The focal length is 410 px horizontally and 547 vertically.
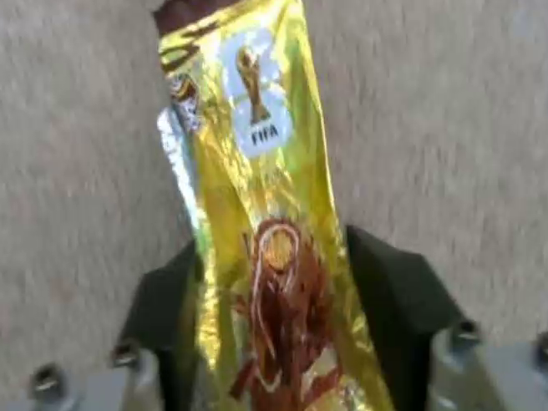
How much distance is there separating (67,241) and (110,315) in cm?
2.5

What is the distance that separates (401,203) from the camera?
0.549ft

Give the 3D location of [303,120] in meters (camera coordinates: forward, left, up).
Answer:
(0.128, -0.009, 0.019)

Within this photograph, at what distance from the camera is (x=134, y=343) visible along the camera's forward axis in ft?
0.282

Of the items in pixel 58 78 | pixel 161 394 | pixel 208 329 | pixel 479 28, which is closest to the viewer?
pixel 161 394

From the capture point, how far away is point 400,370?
0.099m

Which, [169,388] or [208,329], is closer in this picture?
[169,388]

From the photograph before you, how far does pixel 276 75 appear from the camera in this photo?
0.417 feet

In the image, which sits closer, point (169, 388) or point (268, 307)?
point (169, 388)

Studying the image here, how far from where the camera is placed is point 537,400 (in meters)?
0.072

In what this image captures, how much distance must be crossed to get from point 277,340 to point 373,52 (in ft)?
0.358

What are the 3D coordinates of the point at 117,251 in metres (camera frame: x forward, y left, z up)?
(0.140, 0.055, -0.012)

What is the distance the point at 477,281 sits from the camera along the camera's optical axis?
0.543 feet

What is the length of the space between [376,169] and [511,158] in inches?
2.48

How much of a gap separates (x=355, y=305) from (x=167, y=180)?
74 mm

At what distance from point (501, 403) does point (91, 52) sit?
15.5 cm

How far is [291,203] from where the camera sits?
126 millimetres

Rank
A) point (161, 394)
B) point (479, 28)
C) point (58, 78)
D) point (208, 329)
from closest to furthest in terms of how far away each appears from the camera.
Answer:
point (161, 394) → point (208, 329) → point (58, 78) → point (479, 28)

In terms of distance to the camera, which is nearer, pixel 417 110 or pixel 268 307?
pixel 268 307

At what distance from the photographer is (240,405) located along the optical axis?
0.120 metres

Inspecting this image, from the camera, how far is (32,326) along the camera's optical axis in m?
0.129

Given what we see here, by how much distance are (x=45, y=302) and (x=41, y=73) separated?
0.066 m

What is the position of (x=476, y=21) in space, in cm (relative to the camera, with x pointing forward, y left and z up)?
(19.9, -9.4, 6.4)
